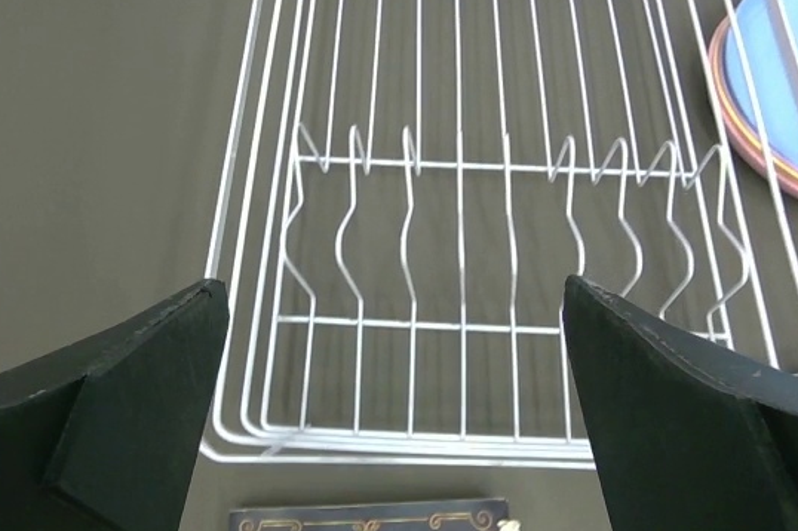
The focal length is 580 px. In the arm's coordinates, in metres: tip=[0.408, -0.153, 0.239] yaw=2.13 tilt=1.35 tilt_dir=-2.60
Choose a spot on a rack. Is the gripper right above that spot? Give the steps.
Rack: at (432, 200)
Going straight down, the gripper lands at: (373, 419)
Gap right in the image: about 0.037 m
Gap up in the image: about 0.142 m
Image right, in the arm's axes = (cos(yaw), sin(yaw)) = (cos(2.13), sin(2.13)) = (-0.531, 0.848)
Image up, in the arm's axes = (-sin(yaw), cos(yaw)) = (-0.848, -0.531)
Move = gap right * image right + gap up * image up = 0.037 * (-0.531, 0.848) + 0.142 * (-0.848, -0.531) = (-0.140, -0.044) m
Target = tip + move = (0.408, -0.153) + (-0.140, -0.044) = (0.268, -0.197) m
Length of the move = sqrt((-0.140)^2 + (-0.044)^2) = 0.147 m
Lined up (within 0.02 m)? 0.147 >= 0.02, so no
